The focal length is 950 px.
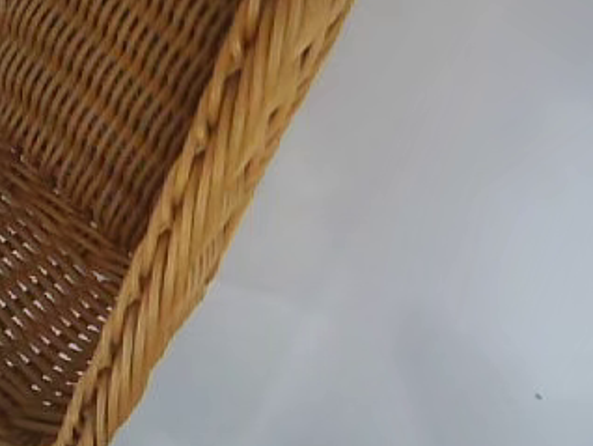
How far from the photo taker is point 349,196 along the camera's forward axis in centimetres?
29.8

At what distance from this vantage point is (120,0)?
1.070 feet

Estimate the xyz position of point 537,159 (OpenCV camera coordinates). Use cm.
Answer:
(6.6, -1.8, 26.4)

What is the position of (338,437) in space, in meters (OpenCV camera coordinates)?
(0.014, 0.070, 0.321)

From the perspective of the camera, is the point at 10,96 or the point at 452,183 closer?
the point at 452,183

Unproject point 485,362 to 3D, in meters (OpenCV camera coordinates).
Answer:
(0.055, 0.041, 0.286)

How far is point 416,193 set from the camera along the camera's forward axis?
0.938 feet

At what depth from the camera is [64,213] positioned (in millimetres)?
359

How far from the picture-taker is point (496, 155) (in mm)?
270

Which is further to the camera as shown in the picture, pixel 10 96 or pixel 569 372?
pixel 10 96

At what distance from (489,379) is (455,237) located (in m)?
0.04

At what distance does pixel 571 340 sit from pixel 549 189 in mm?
43

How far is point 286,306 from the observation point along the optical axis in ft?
1.05

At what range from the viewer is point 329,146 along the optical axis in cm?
29.8

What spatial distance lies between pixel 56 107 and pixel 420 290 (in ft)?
0.51

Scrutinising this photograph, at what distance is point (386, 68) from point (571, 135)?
57 mm

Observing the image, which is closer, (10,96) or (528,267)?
(528,267)

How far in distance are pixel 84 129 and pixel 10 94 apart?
0.04m

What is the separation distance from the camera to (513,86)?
0.858ft

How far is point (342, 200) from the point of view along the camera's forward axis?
0.984 ft
